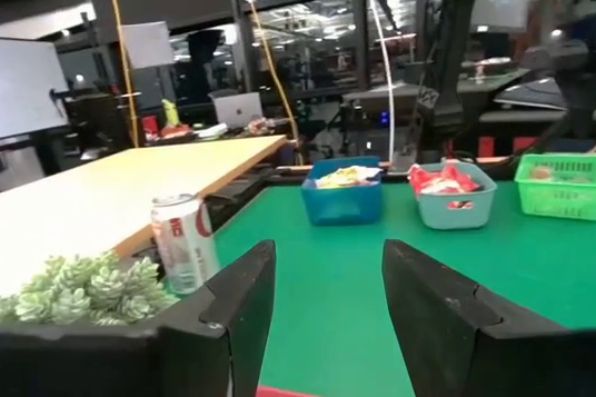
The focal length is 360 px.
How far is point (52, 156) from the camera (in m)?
2.213
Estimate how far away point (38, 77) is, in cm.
198.2
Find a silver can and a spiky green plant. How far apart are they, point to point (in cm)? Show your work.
Silver can: at (184, 244), depth ≈ 41.7 cm
Spiky green plant: at (81, 290), depth ≈ 23.1 cm
Offset across the image ≈ 1.4 cm
Depth offset = 41.7 − 23.1 = 18.6 cm
Straight-line distance = √(offset across the image² + depth offset²) = √(1.4² + 18.6²) = 18.7 cm
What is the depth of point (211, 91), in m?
3.003
